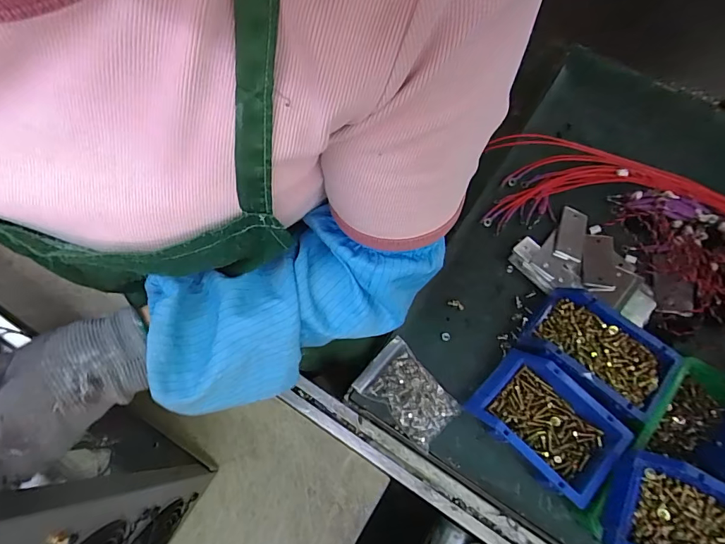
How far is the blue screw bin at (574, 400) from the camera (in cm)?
51.7
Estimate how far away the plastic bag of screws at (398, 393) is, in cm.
54.7
